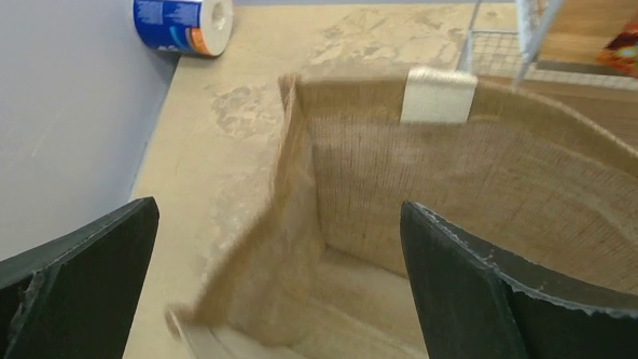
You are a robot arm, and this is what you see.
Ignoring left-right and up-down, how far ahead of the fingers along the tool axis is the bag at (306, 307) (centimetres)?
6.8
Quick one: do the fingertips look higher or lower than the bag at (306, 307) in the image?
higher
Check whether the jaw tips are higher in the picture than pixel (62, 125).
no
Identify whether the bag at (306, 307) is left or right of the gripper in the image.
right
